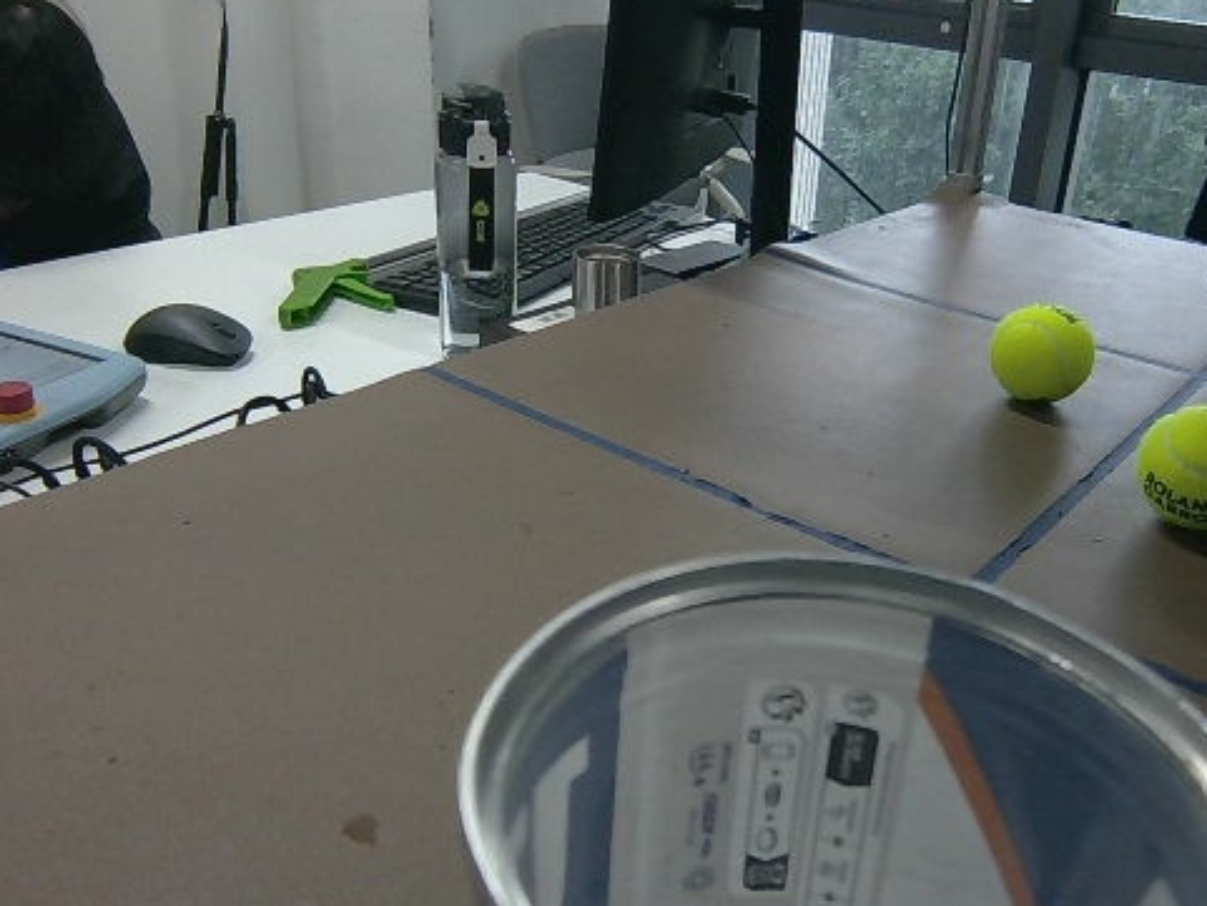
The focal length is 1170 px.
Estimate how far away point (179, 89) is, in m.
2.546
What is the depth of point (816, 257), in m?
1.077
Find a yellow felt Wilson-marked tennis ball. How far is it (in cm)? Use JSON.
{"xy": [1203, 455], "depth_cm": 61.1}
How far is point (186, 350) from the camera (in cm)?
99.7
